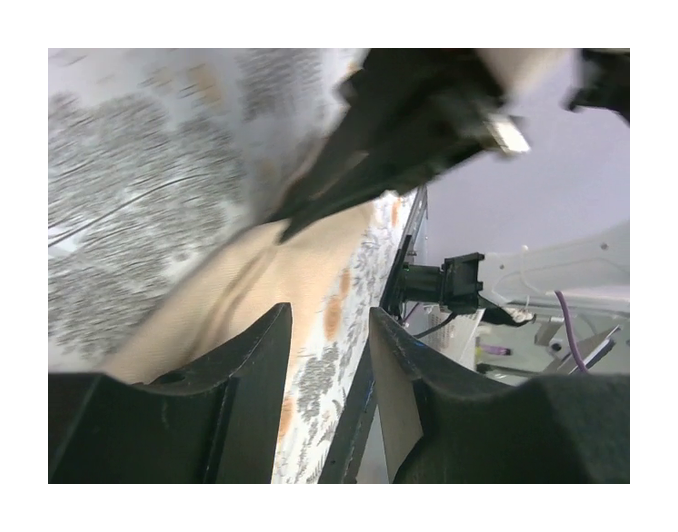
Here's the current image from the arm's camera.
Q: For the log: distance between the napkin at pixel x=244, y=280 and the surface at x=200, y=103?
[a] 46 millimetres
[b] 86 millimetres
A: b
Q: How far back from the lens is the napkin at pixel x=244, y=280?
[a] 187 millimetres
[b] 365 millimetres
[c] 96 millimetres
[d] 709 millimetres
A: a
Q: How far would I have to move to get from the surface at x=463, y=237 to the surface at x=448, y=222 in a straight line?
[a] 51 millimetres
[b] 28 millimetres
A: a
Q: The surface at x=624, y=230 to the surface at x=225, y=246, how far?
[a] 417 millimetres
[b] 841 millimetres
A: a
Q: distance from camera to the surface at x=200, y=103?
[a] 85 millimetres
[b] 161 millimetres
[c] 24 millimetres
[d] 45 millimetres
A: b
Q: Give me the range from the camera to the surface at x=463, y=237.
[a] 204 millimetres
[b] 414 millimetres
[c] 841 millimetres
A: c
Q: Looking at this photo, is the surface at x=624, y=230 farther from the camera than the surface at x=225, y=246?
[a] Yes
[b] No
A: a
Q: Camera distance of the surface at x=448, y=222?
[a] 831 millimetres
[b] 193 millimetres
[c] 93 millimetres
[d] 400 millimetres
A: a
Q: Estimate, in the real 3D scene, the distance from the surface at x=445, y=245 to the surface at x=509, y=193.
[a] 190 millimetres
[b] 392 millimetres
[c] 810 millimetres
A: a
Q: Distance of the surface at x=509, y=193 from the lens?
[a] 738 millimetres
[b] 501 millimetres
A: a
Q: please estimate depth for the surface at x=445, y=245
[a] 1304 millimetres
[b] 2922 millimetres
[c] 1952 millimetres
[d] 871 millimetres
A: d
